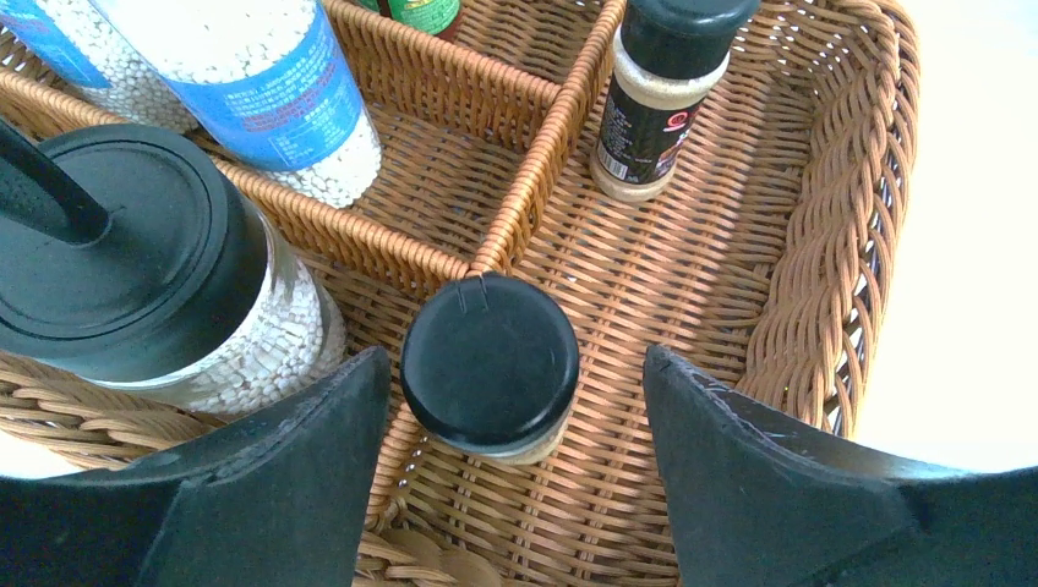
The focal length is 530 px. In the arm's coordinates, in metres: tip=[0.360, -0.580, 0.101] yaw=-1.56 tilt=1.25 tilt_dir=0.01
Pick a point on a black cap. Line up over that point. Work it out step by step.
Black cap: at (491, 357)
Spot straight below the gripper: (516, 358)
Gap right in the picture: about -0.005 m
Gap up in the picture: about -0.008 m
Picture right, in the arm's axes = (cos(yaw), sin(yaw)) = (cos(-1.56), sin(-1.56)) = (0.011, -1.000)
Picture up, in the arm's axes = (-sin(yaw), cos(yaw)) = (1.000, 0.011)
Move = gap right * picture right + gap up * picture up = -0.005 * (0.011, -1.000) + (-0.008) * (1.000, 0.011) = (-0.008, 0.005) m
Target = tip + move = (0.360, -0.580) + (-0.008, 0.005) = (0.352, -0.575) m
Distance to move = sqrt((-0.008)^2 + 0.005^2) = 0.009 m
Lined up before moving (within 0.02 m)? 0.009 < 0.02, so yes
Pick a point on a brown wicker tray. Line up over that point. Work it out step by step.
Brown wicker tray: at (733, 272)
Spot straight below the gripper: (516, 358)
Gap right in the picture: about 0.098 m
Gap up in the picture: about 0.058 m
Picture right, in the arm's axes = (cos(yaw), sin(yaw)) = (cos(-1.56), sin(-1.56)) = (0.011, -1.000)
Picture up, in the arm's axes = (-sin(yaw), cos(yaw)) = (1.000, 0.011)
Move = gap right * picture right + gap up * picture up = 0.098 * (0.011, -1.000) + 0.058 * (1.000, 0.011) = (0.059, -0.097) m
Target = tip + move = (0.360, -0.580) + (0.059, -0.097) = (0.419, -0.677) m
Distance to move = sqrt(0.059^2 + (-0.097)^2) = 0.114 m
Lined up before moving (within 0.02 m)? 0.114 >= 0.02, so no
